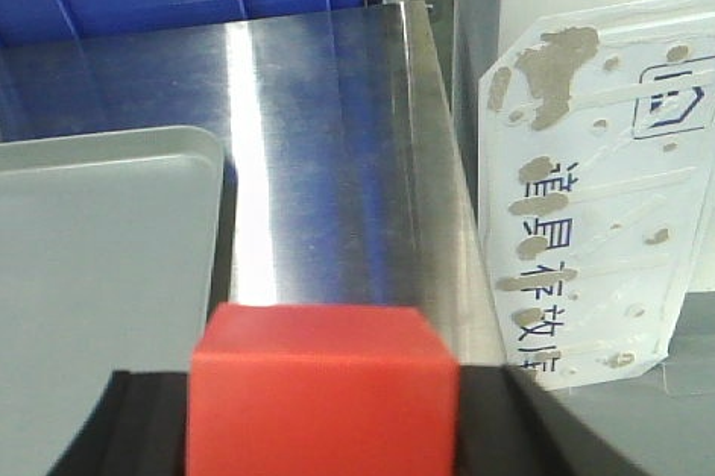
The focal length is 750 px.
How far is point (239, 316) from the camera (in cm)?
11.1
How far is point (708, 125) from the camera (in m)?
0.865
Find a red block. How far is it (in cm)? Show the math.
Pixel: (322, 407)
Endpoints: (187, 454), (453, 457)
Span in the image = sqrt((453 - 187)^2 + (457 - 454)^2) = 266 px
Actual span ≈ 3.3 cm
Distance = focal length * actual span / span in the image = 750 * 3.3 / 266 = 9.3 cm
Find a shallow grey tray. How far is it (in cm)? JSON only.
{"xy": [2, 275], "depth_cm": 39.7}
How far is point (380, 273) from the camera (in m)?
0.369
